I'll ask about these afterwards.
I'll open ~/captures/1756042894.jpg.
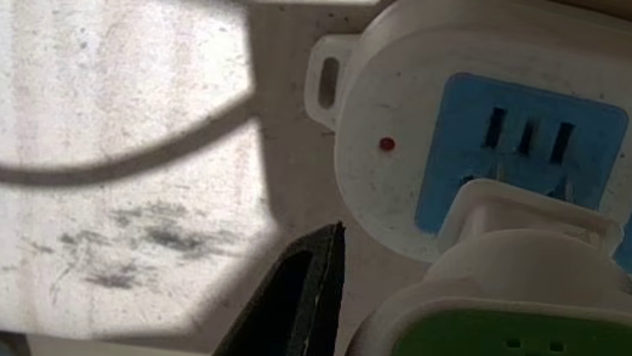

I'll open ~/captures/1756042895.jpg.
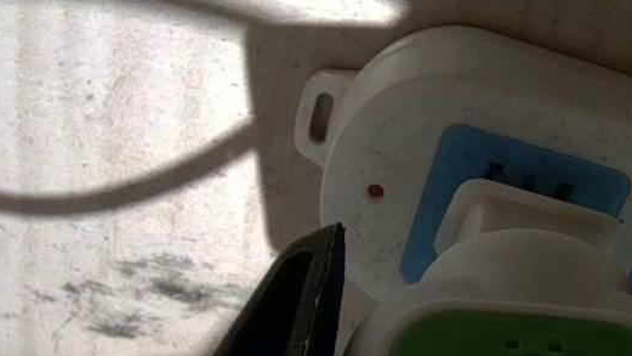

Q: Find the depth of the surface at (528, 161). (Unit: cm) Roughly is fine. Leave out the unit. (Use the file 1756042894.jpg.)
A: 16
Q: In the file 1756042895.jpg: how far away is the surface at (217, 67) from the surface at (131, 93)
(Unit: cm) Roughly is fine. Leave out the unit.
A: 2
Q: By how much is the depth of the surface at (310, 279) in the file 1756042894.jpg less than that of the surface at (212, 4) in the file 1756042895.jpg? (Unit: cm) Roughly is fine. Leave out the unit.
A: 7
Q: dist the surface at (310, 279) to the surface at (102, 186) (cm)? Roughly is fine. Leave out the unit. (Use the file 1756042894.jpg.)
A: 12
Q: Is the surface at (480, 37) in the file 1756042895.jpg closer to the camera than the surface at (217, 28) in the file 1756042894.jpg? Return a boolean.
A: true
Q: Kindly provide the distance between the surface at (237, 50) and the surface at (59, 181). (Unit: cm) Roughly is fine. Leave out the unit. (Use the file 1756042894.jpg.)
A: 6
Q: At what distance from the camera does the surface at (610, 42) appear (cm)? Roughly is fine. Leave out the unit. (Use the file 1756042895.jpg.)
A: 16
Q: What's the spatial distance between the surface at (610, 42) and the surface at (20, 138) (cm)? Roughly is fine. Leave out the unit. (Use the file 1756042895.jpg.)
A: 13
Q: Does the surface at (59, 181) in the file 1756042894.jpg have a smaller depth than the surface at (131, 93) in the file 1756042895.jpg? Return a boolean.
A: false
